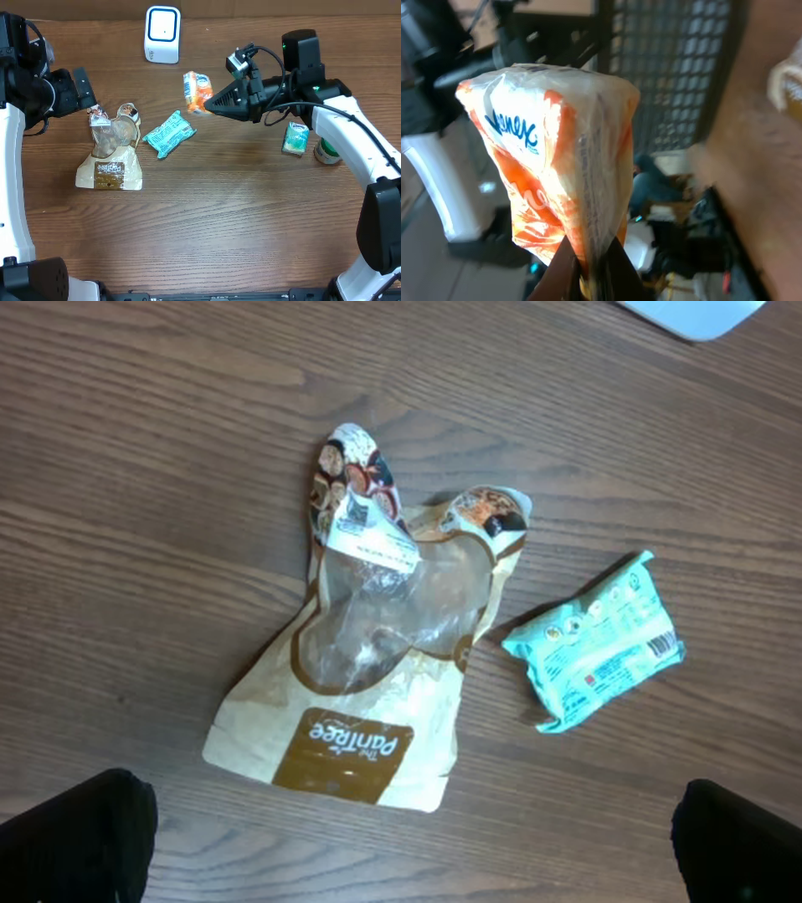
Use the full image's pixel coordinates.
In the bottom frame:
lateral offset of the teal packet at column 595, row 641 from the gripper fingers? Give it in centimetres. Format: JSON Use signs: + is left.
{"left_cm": -11.8}
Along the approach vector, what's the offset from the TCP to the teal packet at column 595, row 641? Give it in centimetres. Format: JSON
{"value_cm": 23.5}
